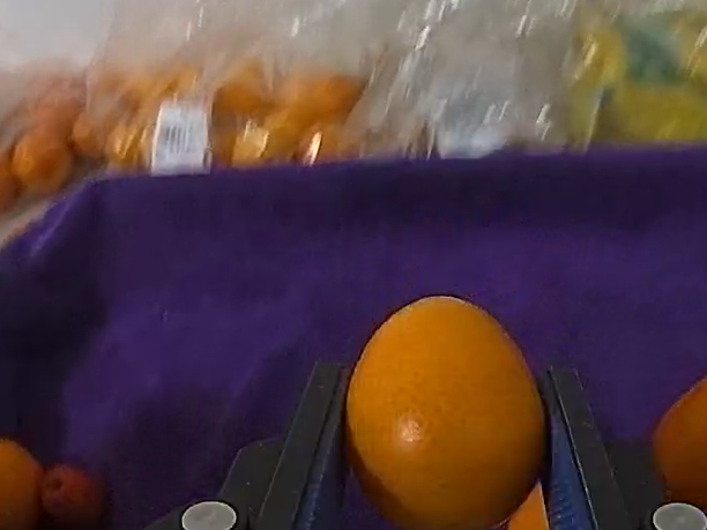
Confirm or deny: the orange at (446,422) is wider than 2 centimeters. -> Yes.
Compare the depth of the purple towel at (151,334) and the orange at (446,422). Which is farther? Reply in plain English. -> The purple towel is the farther one.
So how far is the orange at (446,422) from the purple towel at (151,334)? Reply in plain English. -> 22.1 centimeters or so.
